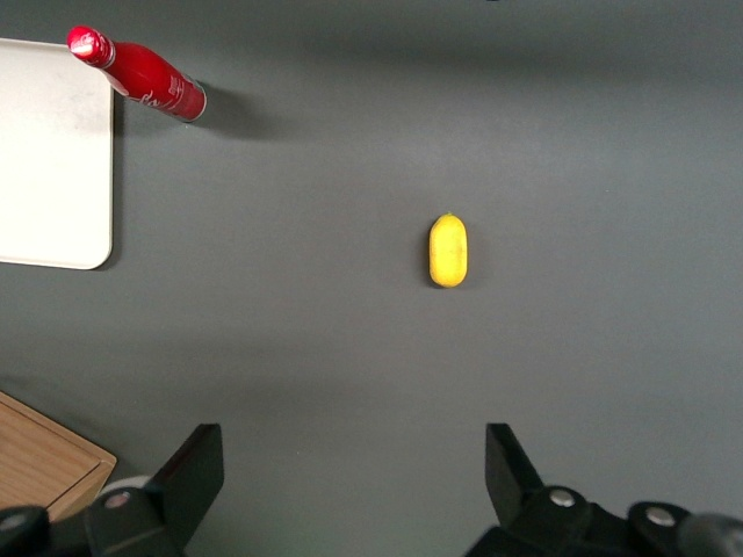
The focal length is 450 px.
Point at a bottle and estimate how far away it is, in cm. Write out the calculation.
Pixel: (145, 73)
Endpoints: (124, 96), (148, 48)
Apparent size = √((148 - 124)² + (96 - 48)²) = 54 px
True size ≈ 5.0 cm
Depth = focal length · true size / apparent size = 450 · 5.0 / 54 = 41.7 cm
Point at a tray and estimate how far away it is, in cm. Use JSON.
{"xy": [51, 152], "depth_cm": 54.5}
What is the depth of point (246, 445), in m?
0.60
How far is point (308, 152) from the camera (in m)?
0.55
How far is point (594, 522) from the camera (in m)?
0.09
